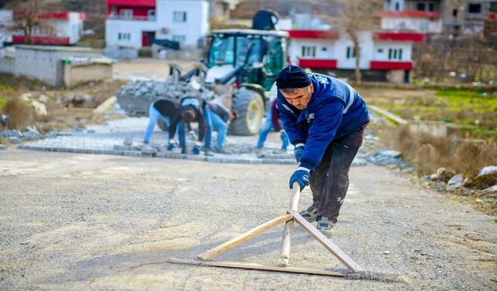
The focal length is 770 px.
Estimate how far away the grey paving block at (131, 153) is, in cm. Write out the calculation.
Opposite edges: (122, 152), (140, 153)
Actual size ≈ 34.0 cm
Apparent size = √((140 − 122)² + (153 − 152)²) = 18 px
Distance = focal length × actual size ÷ apparent size = 770 × 34.0 ÷ 18 = 1454.4 cm
